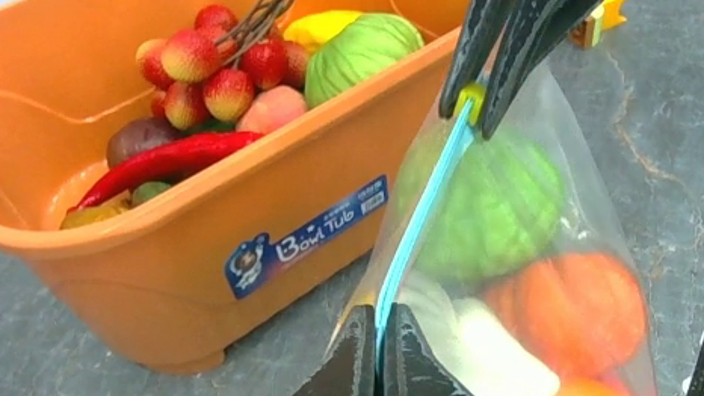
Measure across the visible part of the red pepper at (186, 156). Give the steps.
Physical size ≈ 13.3 cm
Edges: (90, 189), (257, 133)
Apparent size = sqrt((257 - 90)^2 + (189 - 133)^2) = 176 px
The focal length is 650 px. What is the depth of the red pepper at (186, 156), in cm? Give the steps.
Depth = focal length * physical size / apparent size = 650 * 13.3 / 176 = 49.1 cm
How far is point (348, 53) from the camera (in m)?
0.456
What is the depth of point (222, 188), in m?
0.325
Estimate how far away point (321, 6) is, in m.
0.605
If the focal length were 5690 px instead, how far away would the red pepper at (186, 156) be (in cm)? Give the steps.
Depth = focal length * physical size / apparent size = 5690 * 13.3 / 176 = 430.0 cm
